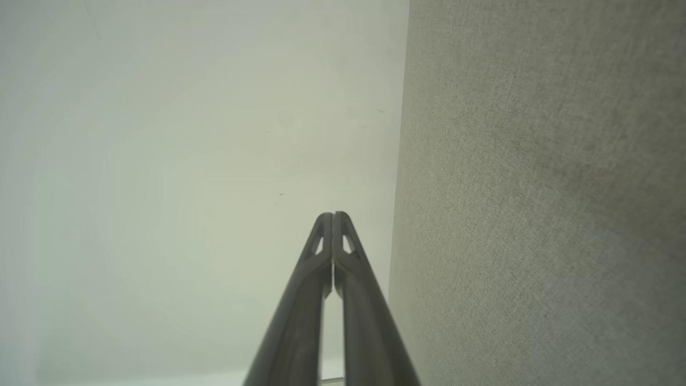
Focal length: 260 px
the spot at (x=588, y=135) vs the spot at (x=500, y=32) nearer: spot at (x=588, y=135)
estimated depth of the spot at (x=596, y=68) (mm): 117
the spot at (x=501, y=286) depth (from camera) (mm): 199
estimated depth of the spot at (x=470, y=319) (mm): 248
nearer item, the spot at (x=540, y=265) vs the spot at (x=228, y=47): spot at (x=540, y=265)
